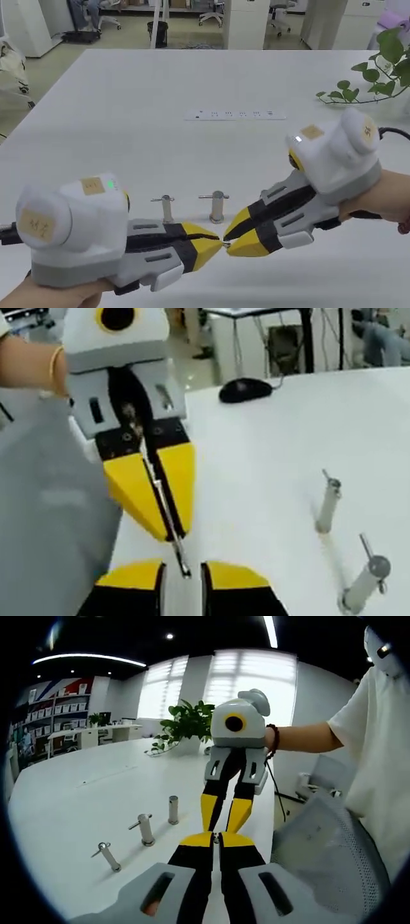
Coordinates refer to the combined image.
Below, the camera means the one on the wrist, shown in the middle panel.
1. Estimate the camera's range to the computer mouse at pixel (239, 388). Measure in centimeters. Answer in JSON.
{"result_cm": 49.4}
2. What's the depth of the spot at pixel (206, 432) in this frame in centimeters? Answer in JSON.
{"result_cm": 43.0}
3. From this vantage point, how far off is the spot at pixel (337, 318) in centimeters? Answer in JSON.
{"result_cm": 166.2}
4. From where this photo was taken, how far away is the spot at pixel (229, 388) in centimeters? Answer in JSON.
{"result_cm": 49.8}
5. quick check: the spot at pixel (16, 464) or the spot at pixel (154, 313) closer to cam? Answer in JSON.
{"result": "spot at pixel (154, 313)"}
